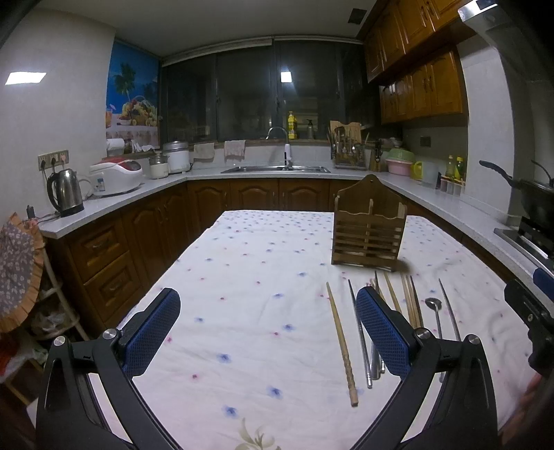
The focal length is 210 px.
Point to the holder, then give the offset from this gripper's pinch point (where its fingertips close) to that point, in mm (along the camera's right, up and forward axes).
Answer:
(369,232), offset (197, 25, 248)

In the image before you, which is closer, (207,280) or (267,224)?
(207,280)

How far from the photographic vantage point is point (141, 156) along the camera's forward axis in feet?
5.286

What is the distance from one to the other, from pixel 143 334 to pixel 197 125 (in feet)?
7.896

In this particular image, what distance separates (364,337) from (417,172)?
4.224 ft

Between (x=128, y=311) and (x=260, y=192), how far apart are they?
1147 millimetres

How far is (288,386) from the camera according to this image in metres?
0.184

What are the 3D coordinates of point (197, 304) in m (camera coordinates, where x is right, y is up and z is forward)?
(-0.111, -0.124, 0.315)

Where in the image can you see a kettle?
[66,192]

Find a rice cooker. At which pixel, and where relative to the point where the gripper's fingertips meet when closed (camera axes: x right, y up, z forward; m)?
(116, 175), offset (-0.830, 0.324, 0.816)

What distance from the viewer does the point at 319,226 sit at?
2.068 feet

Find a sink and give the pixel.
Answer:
(277,169)

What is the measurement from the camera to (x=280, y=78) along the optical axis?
178.7 centimetres

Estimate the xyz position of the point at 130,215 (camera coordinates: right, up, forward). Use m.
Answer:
(-0.724, 0.066, 0.974)

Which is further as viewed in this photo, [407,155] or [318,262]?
[407,155]

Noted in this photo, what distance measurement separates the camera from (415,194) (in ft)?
2.793

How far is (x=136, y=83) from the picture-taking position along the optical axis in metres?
1.482

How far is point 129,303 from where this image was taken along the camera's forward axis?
3.056 feet

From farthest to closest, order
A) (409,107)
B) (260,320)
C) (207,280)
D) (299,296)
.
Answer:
1. (409,107)
2. (207,280)
3. (299,296)
4. (260,320)

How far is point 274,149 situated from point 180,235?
3.685 ft

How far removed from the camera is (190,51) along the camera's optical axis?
1684 mm
